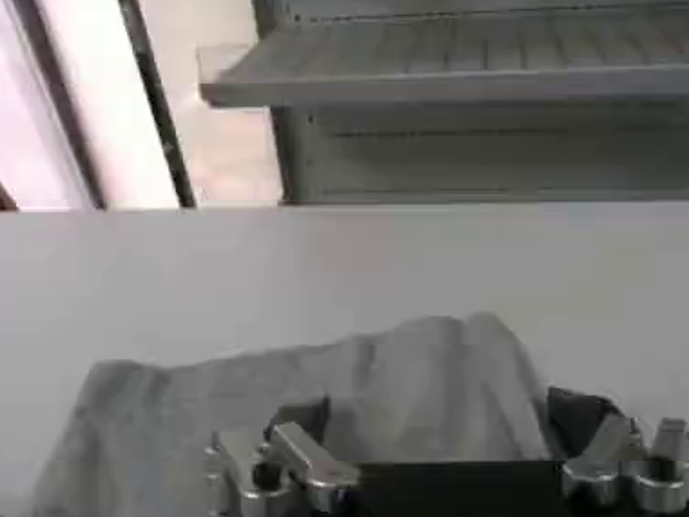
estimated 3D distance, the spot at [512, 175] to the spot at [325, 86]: 524 mm
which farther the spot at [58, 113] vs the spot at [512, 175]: the spot at [58, 113]
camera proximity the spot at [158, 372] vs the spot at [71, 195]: the spot at [158, 372]
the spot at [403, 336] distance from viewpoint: 254 mm
